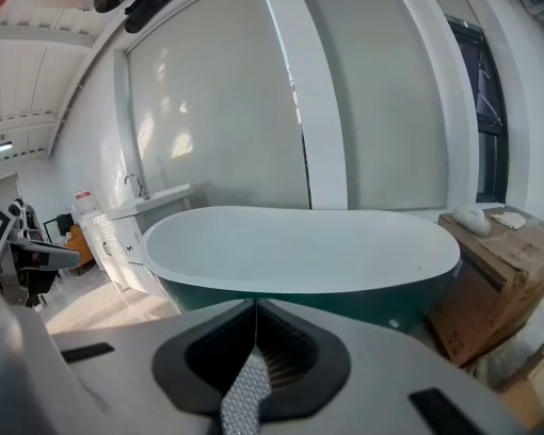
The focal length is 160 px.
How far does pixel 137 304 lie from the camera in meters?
1.049

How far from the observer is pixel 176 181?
1.288 meters

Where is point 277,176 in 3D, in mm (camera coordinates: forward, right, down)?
(1116, 44, -288)

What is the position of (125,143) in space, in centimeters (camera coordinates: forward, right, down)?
(114.2, -142.9, -75.7)

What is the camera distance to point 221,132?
107.5 centimetres

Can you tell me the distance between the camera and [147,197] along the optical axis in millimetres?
1176

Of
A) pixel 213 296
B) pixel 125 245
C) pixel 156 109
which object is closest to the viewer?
pixel 213 296

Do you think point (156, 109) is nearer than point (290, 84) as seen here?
No

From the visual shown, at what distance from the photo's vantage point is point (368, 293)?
1.108ft

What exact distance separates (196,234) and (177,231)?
0.120 meters

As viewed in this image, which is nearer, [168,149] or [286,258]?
[286,258]

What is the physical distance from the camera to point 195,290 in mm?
361

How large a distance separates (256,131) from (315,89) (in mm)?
463

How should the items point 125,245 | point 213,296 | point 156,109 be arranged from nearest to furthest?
point 213,296, point 125,245, point 156,109

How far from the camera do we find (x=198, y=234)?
0.838 meters

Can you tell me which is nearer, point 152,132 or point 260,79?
point 260,79

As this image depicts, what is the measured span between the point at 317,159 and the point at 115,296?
2.231 metres

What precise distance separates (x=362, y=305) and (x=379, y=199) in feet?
2.908

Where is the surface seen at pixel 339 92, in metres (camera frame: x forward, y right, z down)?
(0.834, 0.436, -0.773)

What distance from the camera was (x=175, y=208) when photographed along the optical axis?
0.970m

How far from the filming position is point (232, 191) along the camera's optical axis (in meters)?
1.220

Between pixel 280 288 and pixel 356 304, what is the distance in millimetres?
199

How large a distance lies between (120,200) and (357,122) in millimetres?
2325
